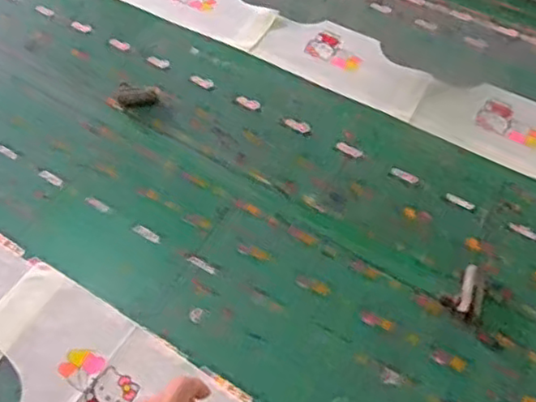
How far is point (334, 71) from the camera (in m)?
0.939
